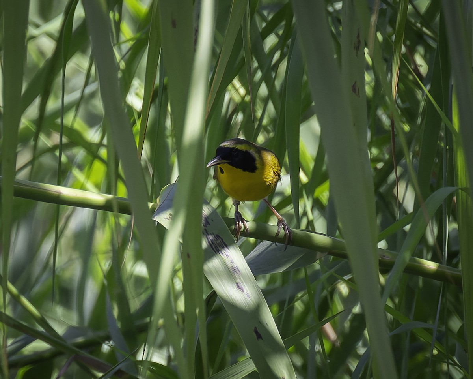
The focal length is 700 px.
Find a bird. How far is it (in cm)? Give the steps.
Pixel: (248, 178)
Endpoints: (229, 139), (286, 247)
Size in pixels = sqrt((286 - 229)^2 + (247 - 139)^2) = 122 px
Actual size: about 8.6 cm
Depth = focal length * actual size / size in pixels = 700 * 8.6 / 122 = 49.3 cm
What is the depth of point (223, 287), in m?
0.276
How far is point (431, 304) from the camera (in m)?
0.439
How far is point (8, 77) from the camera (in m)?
0.239
